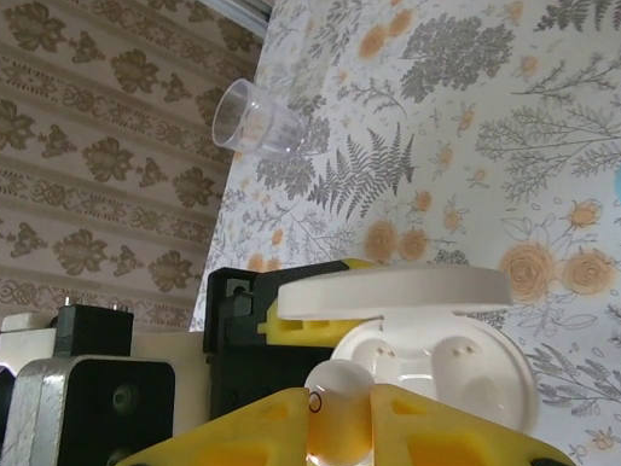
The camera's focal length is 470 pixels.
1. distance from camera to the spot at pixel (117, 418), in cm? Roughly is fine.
13 cm
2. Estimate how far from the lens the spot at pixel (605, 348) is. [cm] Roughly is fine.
27 cm
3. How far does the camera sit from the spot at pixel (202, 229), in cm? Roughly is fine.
80 cm
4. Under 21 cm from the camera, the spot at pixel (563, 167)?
No
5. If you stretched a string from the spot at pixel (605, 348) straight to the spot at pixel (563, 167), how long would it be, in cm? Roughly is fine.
12 cm
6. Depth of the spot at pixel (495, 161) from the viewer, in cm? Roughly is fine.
36 cm
